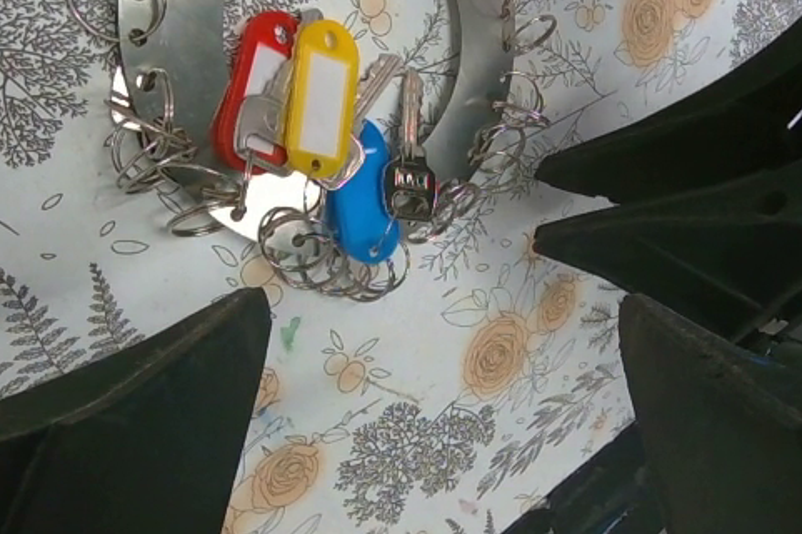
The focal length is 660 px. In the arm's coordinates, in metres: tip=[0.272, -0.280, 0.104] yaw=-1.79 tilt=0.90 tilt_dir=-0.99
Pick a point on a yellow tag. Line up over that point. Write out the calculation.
Yellow tag: pixel (324, 52)
Going straight down, the gripper lands at: (275, 227)
Offset right in the picture ≈ 0.017 m
Offset up in the picture ≈ 0.053 m
Picture right, in the arm's axes = (cos(yaw), sin(yaw)) = (cos(-1.79), sin(-1.79)) = (-0.217, -0.976)
Picture up, in the arm's axes = (-sin(yaw), cos(yaw)) = (0.976, -0.217)
Move = offset right × picture right + offset up × picture up = 0.017 × (-0.217, -0.976) + 0.053 × (0.976, -0.217) = (0.048, -0.028) m
New position = tip + move = (0.272, -0.280) + (0.048, -0.028) = (0.320, -0.308) m
Distance to move = √(0.048² + (-0.028)²) = 0.056 m
Lined up before moving (within 0.02 m)? 0.056 ≥ 0.02, so no
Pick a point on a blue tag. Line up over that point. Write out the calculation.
Blue tag: pixel (365, 229)
Going straight down, the gripper lands at: (275, 227)
Offset right in the picture ≈ 0.025 m
Offset up in the picture ≈ -0.003 m
Picture right, in the arm's axes = (cos(yaw), sin(yaw)) = (cos(-1.79), sin(-1.79)) = (-0.217, -0.976)
Picture up, in the arm's axes = (-sin(yaw), cos(yaw)) = (0.976, -0.217)
Move = offset right × picture right + offset up × picture up = 0.025 × (-0.217, -0.976) + (-0.003) × (0.976, -0.217) = (-0.008, -0.024) m
New position = tip + move = (0.272, -0.280) + (-0.008, -0.024) = (0.264, -0.304) m
Distance to move = √((-0.008)² + (-0.024)²) = 0.025 m
Lined up before moving (within 0.02 m)? 0.025 ≥ 0.02, so no
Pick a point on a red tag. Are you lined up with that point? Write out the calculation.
Red tag: pixel (265, 49)
Going straight down, the gripper lands at: (275, 227)
Offset right in the picture ≈ -0.001 m
Offset up in the picture ≈ 0.054 m
Picture right, in the arm's axes = (cos(yaw), sin(yaw)) = (cos(-1.79), sin(-1.79)) = (-0.217, -0.976)
Picture up, in the arm's axes = (-sin(yaw), cos(yaw)) = (0.976, -0.217)
Move = offset right × picture right + offset up × picture up = -0.001 × (-0.217, -0.976) + 0.054 × (0.976, -0.217) = (0.053, -0.011) m
New position = tip + move = (0.272, -0.280) + (0.053, -0.011) = (0.325, -0.291) m
Distance to move = √(0.053² + (-0.011)²) = 0.054 m
Lined up (within 0.02 m)? 0.054 ≥ 0.02, so no
